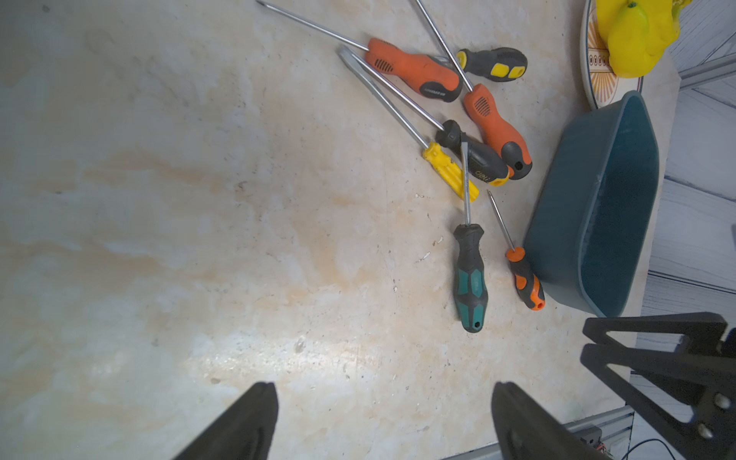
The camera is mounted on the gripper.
Operator: Which way, right or left, is the wrong direction to pan the camera to centre the teal storage box seen at (609,147)?
(a) left
(b) right
Robot: (a) left
Operator: Seen from the camera, to align the gripper with the small orange-and-black screwdriver seen at (427,77), should I move the gripper left or right?
(a) right
(b) left
Robot: (a) right
